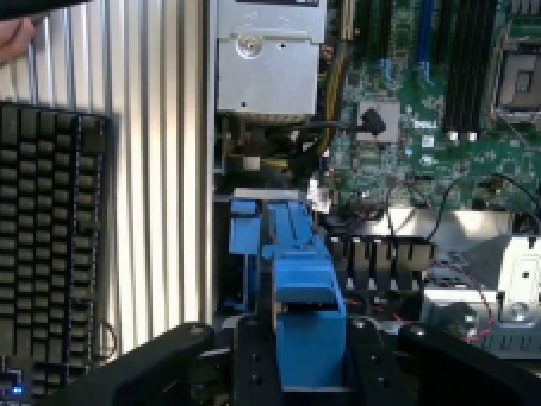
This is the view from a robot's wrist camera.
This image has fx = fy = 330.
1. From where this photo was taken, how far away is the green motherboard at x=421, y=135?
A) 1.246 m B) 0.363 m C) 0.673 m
B
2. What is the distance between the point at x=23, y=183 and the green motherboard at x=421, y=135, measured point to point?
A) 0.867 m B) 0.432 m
B
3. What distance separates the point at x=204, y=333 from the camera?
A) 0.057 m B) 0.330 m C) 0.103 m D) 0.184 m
C
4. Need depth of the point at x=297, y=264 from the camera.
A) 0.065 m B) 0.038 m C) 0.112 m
C
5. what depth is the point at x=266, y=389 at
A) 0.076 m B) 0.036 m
A
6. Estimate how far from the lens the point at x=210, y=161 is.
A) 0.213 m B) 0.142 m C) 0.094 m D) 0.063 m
A
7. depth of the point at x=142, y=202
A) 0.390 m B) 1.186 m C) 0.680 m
A
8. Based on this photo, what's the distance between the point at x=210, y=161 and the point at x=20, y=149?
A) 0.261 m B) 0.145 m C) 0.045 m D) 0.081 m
A
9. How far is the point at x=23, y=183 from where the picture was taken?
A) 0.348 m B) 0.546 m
A
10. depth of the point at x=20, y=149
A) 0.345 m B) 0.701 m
A
